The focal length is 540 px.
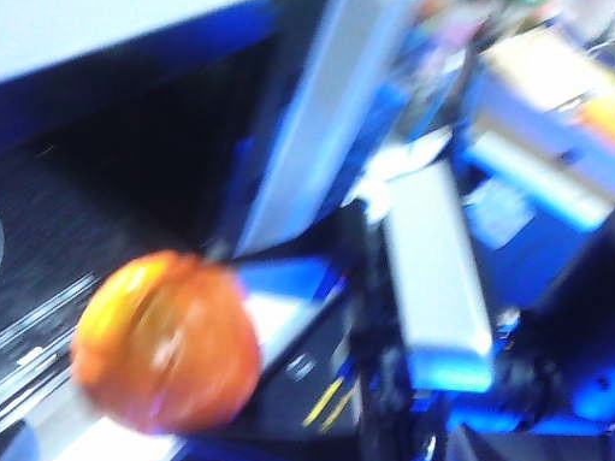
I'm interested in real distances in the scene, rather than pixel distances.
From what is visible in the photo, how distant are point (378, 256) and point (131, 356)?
0.12 meters

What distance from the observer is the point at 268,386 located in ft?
2.14

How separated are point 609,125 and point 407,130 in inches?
10.69

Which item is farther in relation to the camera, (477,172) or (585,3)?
(585,3)

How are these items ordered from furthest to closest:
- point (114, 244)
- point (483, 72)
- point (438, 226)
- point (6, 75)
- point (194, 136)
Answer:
point (483, 72) → point (114, 244) → point (194, 136) → point (438, 226) → point (6, 75)

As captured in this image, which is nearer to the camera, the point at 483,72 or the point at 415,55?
the point at 415,55

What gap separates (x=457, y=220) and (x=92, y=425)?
26.8 centimetres

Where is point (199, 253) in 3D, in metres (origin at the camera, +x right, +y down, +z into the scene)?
(-0.073, 0.015, 0.368)

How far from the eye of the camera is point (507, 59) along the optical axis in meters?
0.68

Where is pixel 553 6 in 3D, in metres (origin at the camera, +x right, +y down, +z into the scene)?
(0.384, -0.351, 0.857)

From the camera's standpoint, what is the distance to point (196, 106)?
28.8cm

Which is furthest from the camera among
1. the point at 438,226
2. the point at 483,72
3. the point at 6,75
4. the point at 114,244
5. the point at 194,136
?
the point at 483,72

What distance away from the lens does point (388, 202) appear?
7.01 inches

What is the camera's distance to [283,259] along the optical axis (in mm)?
255

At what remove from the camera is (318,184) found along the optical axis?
1.110 feet

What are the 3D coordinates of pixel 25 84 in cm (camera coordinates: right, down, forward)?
(-6.7, -3.5, 12.9)

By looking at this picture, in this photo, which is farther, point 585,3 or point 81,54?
point 585,3

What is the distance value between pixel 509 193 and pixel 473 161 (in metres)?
0.06

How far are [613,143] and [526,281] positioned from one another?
21.3cm

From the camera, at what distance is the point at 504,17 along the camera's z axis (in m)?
0.86

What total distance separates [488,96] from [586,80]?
0.489 ft

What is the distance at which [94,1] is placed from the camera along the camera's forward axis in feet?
0.49

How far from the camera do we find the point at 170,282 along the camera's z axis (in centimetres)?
21.5
